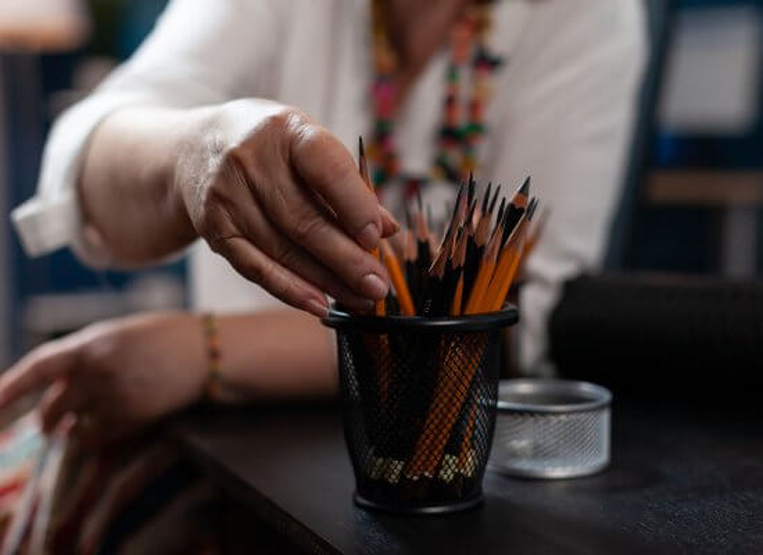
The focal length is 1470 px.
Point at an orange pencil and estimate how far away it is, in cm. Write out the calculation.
Position in the image: (375, 251)
Opposite edges: (361, 138), (382, 315)
Span in pixels = sqrt((382 - 361)^2 + (315 - 138)^2) = 178 px
Real span ≈ 8.9 cm
Depth = focal length * real span / span in pixels = 1470 * 8.9 / 178 = 73.5 cm
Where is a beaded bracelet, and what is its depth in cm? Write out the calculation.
Position in the image: (212, 357)
Opposite edges: (210, 312), (214, 400)
Span in pixels = sqrt((214 - 210)^2 + (400 - 312)^2) = 88 px
Real span ≈ 6.0 cm
Depth = focal length * real span / span in pixels = 1470 * 6.0 / 88 = 100.2 cm
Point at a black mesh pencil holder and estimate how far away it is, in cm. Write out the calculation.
Position in the image: (419, 407)
Opposite edges: (416, 512), (421, 318)
Span in pixels = sqrt((421 - 416)^2 + (512 - 318)^2) = 194 px
Real span ≈ 9.7 cm
Depth = focal length * real span / span in pixels = 1470 * 9.7 / 194 = 73.5 cm
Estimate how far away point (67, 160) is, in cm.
100.3
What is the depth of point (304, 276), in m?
0.718
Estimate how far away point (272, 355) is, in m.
1.010
